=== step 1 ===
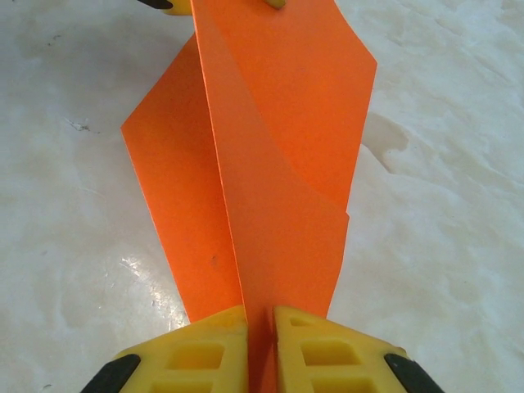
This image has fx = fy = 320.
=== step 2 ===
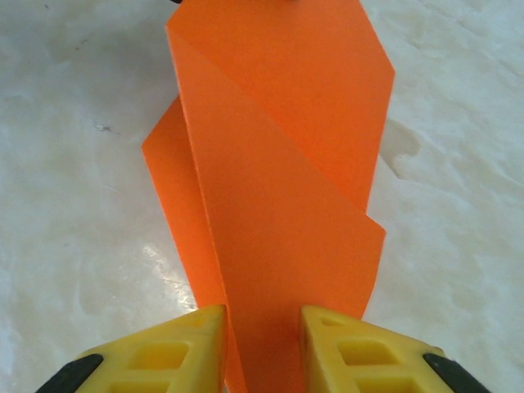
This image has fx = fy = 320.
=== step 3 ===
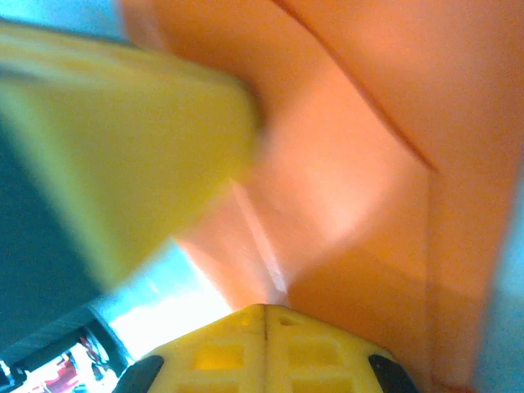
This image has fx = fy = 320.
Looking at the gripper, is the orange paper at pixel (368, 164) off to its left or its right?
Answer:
right
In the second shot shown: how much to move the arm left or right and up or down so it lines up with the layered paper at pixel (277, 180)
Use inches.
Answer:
0.2 in to the right and 1.5 in up
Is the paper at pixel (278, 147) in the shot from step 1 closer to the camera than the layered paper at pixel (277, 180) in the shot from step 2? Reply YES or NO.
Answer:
NO
